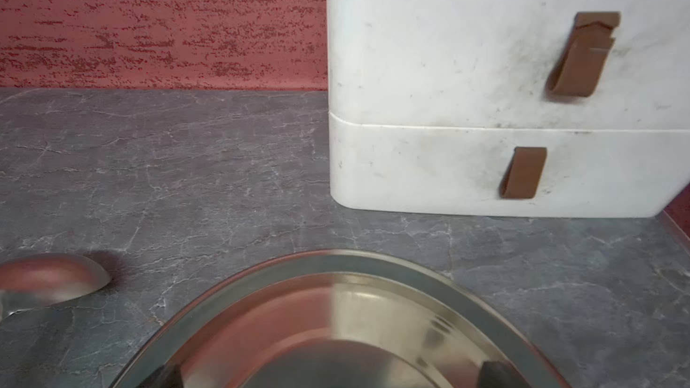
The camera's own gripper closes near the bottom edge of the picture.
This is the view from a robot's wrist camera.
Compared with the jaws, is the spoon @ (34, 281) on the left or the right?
left
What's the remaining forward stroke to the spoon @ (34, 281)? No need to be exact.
about 0.09 meters
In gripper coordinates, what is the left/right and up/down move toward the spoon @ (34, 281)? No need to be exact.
0.18 meters to the left, then 0.04 meters down
